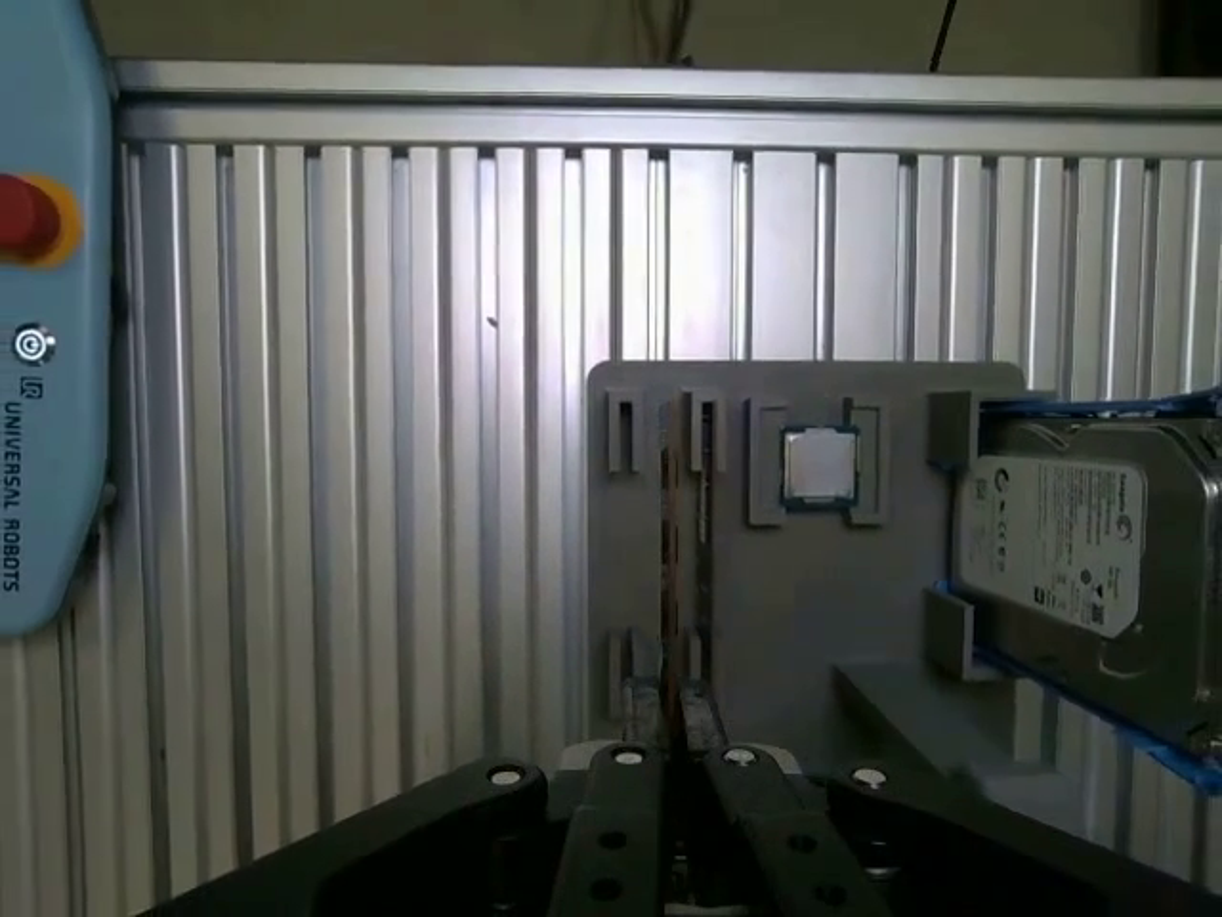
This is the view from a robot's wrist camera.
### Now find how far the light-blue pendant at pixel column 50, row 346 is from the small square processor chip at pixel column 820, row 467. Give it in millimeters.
331mm

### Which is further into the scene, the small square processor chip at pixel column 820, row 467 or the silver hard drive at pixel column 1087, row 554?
The small square processor chip

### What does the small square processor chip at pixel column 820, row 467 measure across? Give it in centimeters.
3.4cm

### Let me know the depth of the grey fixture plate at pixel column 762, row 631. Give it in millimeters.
356mm

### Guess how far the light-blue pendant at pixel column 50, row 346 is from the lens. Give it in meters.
0.308m

